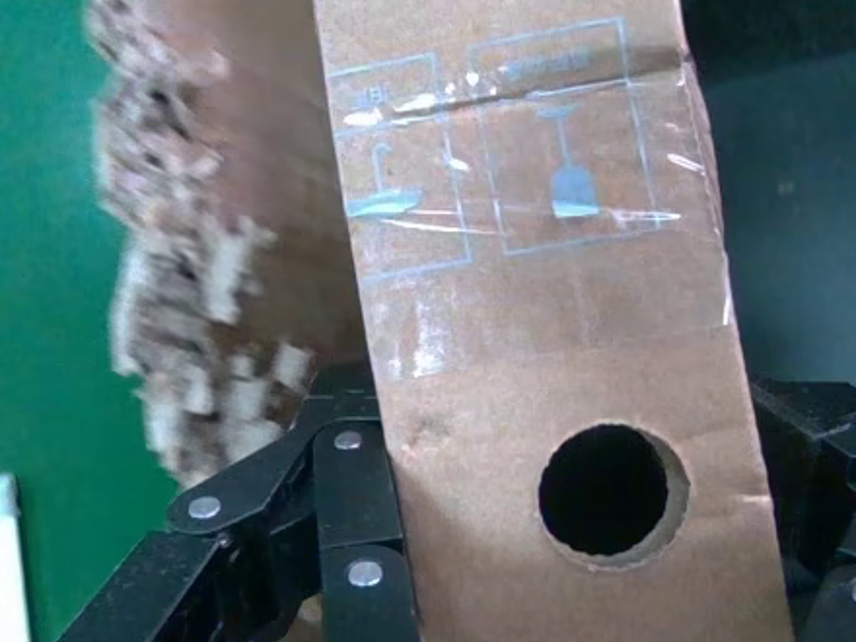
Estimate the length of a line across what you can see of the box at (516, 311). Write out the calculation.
Actual span ≈ 5.2 cm
Endpoints: (369, 337), (725, 275)
Span in the image = √((725 - 369)² + (337 - 275)²) = 361 px
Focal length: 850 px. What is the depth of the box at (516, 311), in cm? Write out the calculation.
Distance = focal length × actual span / span in the image = 850 × 5.2 / 361 = 12.2 cm
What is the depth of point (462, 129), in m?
0.12
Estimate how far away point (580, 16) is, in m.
0.12
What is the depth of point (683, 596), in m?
0.12
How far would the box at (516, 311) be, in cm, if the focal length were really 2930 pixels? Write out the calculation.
Distance = focal length × actual span / span in the image = 2930 × 5.2 / 361 = 42.2 cm
